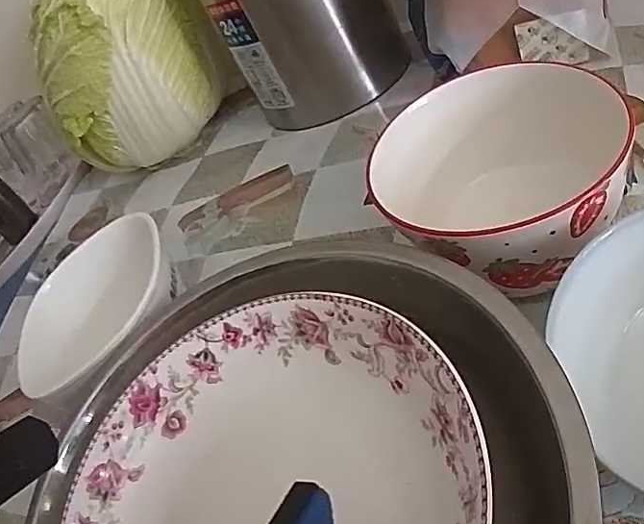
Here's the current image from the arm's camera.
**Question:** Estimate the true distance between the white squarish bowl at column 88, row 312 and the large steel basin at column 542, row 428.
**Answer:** 11.9 in

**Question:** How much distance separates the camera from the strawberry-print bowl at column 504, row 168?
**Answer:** 11.6 in

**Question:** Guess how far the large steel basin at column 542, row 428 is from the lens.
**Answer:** 5.8 in

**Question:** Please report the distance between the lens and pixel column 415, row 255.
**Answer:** 8.2 in

